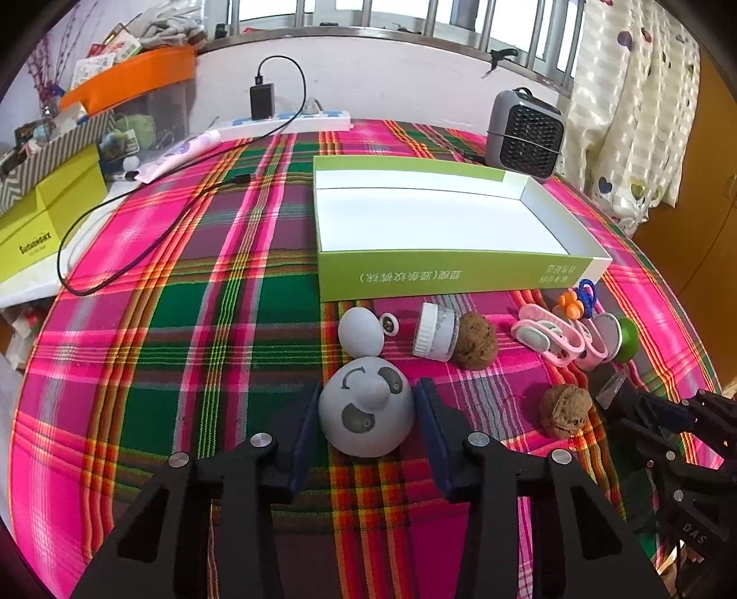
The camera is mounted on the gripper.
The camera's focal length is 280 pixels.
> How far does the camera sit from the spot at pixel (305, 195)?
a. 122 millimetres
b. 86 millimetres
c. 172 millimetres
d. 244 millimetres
d
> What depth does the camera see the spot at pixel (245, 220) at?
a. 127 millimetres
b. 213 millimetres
b
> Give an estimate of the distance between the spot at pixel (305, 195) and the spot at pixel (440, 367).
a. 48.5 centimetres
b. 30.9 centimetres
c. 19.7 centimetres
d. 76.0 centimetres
c
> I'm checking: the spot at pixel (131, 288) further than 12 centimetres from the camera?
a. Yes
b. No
a
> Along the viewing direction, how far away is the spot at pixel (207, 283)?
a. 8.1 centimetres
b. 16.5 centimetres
b
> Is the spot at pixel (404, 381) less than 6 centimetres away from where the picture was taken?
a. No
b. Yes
a
